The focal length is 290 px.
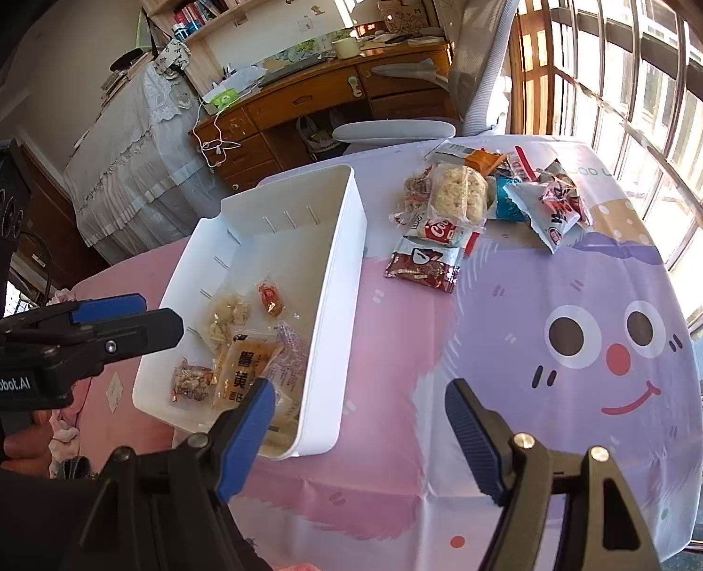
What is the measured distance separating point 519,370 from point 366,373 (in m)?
0.146

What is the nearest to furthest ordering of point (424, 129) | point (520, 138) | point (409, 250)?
1. point (409, 250)
2. point (520, 138)
3. point (424, 129)

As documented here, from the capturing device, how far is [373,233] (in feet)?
1.200

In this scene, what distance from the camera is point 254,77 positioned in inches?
45.50

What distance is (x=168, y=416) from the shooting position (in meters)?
0.247

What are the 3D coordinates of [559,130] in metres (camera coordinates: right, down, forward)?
(0.610, -0.481, 0.598)

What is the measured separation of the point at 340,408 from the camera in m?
0.250

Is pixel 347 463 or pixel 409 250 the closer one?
pixel 347 463

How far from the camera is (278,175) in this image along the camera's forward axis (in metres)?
0.554

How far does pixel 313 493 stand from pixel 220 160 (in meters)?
1.386

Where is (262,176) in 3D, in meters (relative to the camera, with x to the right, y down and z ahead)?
(-0.440, -0.547, 1.312)

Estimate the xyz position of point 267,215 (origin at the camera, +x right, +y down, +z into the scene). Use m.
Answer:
(-0.124, -0.105, 0.409)

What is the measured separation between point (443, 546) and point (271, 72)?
168.5cm

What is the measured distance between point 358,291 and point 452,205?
0.140 metres

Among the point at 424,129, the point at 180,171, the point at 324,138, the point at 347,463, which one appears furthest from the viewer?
the point at 324,138

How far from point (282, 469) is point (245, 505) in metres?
0.068

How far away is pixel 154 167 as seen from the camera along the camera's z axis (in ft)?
3.677

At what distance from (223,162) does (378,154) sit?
3.527 ft

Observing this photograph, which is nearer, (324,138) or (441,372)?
(441,372)

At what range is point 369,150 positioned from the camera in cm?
50.9

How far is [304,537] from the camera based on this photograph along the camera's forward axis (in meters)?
0.192

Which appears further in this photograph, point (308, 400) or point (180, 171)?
point (180, 171)

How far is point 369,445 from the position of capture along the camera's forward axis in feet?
0.750
